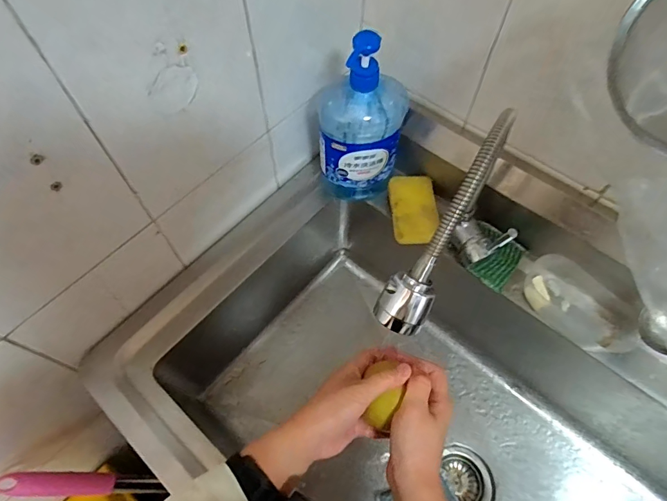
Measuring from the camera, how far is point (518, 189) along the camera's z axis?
81.1 cm

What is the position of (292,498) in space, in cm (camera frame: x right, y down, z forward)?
(-3.5, 20.8, 34.4)

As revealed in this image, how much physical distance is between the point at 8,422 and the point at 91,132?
0.409m

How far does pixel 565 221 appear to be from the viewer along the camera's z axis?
75.3 cm

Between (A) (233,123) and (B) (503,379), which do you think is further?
(B) (503,379)

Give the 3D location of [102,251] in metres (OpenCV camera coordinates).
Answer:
(-0.268, 0.001, 0.470)

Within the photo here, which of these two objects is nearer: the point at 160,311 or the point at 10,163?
the point at 10,163

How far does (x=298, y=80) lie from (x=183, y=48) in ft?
0.659

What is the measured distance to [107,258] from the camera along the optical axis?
48.1 cm

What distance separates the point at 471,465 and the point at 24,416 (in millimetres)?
679

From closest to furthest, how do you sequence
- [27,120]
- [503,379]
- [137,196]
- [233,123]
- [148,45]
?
1. [27,120]
2. [148,45]
3. [137,196]
4. [233,123]
5. [503,379]

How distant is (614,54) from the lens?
11.40 inches

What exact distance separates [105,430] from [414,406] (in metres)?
0.610

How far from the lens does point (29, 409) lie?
530 mm

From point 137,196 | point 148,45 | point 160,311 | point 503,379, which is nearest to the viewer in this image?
point 148,45

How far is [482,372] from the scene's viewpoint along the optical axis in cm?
76.1

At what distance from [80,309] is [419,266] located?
408 mm

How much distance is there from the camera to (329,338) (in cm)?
80.8

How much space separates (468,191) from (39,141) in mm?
370

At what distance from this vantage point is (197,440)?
1.639 feet

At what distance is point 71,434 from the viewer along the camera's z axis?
651 mm

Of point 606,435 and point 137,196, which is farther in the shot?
point 606,435

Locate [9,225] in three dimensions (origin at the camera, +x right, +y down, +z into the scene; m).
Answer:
(-0.295, -0.023, 0.365)
